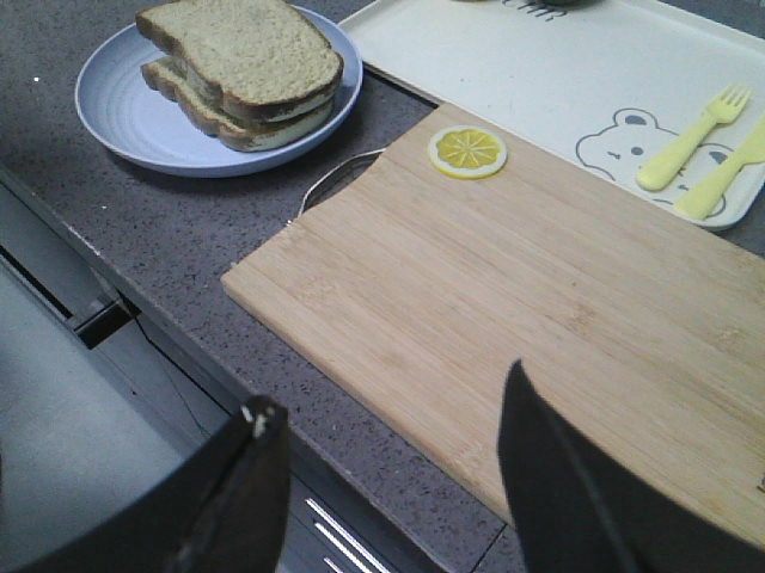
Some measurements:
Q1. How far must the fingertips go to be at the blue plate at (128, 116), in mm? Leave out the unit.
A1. 445

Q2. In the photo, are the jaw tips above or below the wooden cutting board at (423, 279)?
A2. Below

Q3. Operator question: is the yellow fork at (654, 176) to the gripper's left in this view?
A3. No

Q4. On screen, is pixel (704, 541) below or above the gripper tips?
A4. Below

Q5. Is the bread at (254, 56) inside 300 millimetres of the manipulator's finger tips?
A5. No

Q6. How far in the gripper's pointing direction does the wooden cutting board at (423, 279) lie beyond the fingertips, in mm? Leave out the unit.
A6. 245

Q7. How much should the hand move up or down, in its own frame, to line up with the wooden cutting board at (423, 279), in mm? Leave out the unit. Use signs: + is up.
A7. -62

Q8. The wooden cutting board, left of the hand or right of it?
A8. right

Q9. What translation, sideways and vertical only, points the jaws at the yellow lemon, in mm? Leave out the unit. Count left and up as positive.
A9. -59, +2

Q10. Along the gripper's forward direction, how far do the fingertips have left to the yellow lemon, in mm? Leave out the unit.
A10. 342

